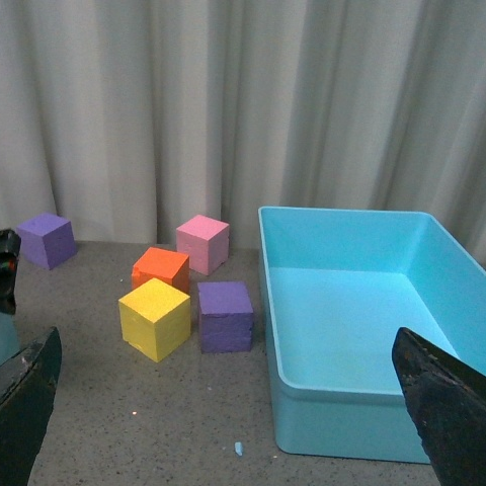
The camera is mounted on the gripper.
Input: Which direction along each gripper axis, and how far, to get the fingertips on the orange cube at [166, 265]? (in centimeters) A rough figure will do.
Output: 3 left, 21 down and 36 forward
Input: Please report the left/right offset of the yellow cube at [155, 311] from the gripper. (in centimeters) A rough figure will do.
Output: 4 left
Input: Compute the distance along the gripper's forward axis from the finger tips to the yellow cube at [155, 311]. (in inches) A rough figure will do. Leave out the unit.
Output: 11
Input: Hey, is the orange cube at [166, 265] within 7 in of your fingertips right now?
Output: No.
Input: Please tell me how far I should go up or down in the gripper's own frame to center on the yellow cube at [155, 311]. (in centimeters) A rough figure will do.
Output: 21 down
